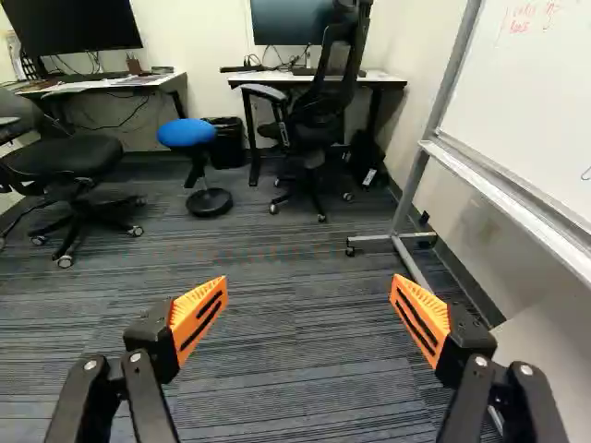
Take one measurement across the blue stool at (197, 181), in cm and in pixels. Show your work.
True size ≈ 61.9 cm
Edges: (183, 119), (206, 217)
Size in pixels = √((206 − 183)² + (217 − 119)²) = 101 px
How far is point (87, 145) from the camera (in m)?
1.16
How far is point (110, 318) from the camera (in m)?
1.00
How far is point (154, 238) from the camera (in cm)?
140.9
